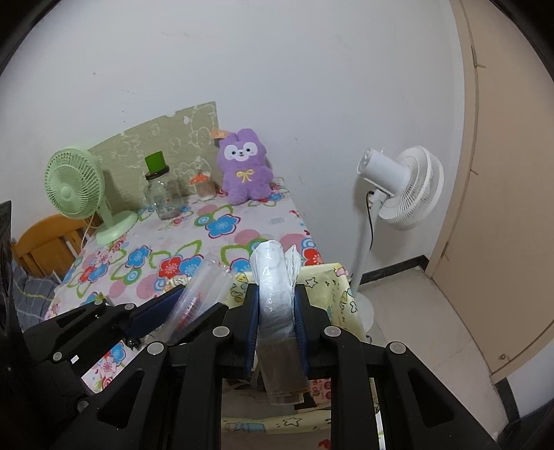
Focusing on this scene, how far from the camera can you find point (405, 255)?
1.091m

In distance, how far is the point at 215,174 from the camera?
0.652 metres

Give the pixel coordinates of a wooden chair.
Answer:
[45,242]

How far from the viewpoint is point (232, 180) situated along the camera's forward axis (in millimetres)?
537

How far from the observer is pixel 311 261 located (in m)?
0.364

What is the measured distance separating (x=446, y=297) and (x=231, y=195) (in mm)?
1321

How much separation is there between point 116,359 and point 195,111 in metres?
0.643

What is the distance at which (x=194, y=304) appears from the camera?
130 mm

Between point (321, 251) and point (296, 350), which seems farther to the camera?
point (321, 251)

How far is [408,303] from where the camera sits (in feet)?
3.316

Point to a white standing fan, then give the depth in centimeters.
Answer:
(405, 187), 54.4 centimeters

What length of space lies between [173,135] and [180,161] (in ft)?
0.299

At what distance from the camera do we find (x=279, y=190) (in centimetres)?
60.1

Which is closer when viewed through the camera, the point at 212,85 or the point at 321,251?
the point at 212,85

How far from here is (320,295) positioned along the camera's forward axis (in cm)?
23.6

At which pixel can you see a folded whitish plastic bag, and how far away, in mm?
[274, 267], 119 mm

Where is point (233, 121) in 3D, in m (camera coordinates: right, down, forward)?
(-0.124, -0.347, 0.565)

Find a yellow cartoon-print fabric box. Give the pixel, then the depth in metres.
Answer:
(332, 273), 0.217 metres

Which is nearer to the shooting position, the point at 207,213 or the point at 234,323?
the point at 234,323

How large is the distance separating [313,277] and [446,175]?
105.1 centimetres

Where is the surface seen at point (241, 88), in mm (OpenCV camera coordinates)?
(-100, -436, 507)
